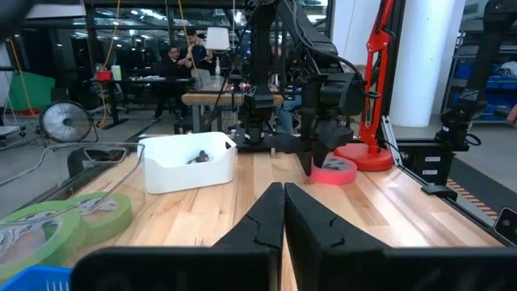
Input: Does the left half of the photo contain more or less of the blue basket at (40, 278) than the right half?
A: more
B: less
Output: A
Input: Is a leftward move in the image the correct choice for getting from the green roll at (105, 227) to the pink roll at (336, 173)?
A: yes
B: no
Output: B
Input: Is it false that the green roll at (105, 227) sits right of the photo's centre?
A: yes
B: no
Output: A
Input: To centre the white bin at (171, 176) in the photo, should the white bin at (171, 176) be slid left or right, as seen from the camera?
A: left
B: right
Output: B
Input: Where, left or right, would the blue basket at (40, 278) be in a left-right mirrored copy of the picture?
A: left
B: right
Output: B
